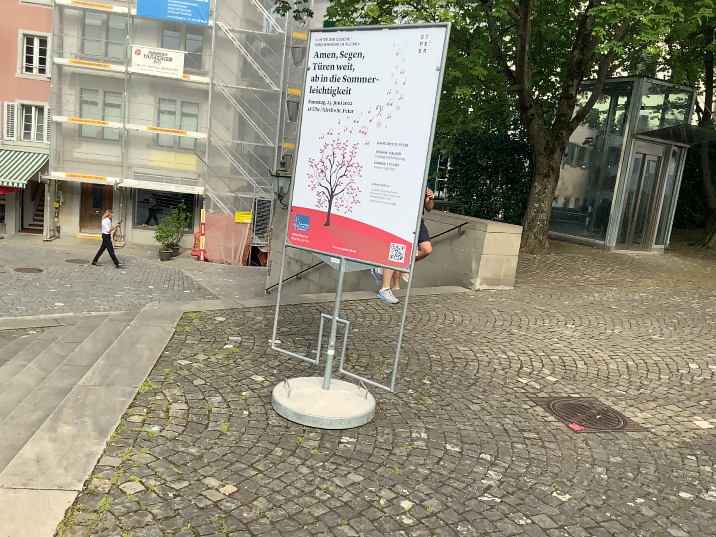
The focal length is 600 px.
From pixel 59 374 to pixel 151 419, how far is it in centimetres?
109

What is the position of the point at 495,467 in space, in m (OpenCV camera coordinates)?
(0.73, 1.02, 3.06)

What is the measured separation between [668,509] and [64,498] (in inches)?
106

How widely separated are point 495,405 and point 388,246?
136 cm

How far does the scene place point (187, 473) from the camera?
8.65ft

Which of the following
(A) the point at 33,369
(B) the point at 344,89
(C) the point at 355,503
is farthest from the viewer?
(A) the point at 33,369

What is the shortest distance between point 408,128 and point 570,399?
7.42 feet

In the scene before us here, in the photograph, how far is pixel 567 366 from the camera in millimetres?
4824

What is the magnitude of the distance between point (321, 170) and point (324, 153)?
0.10m

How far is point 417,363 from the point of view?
4.53 metres

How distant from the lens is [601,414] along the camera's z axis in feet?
13.1

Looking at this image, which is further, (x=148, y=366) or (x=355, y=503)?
(x=148, y=366)

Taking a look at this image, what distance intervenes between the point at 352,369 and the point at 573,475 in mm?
1644

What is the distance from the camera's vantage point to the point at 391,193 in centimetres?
335

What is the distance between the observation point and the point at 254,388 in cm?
367

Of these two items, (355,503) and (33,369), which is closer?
(355,503)

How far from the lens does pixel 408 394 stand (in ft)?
12.8

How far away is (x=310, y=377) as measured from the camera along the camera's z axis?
382 centimetres

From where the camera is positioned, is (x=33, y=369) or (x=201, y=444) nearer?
(x=201, y=444)

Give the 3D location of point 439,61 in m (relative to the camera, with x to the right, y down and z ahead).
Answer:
(0.46, -1.10, 3.18)

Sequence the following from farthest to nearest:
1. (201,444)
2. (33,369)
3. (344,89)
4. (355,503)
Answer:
(33,369)
(344,89)
(201,444)
(355,503)

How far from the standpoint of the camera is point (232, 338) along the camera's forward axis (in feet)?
14.8

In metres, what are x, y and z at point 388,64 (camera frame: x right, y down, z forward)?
(0.20, -1.13, 3.31)
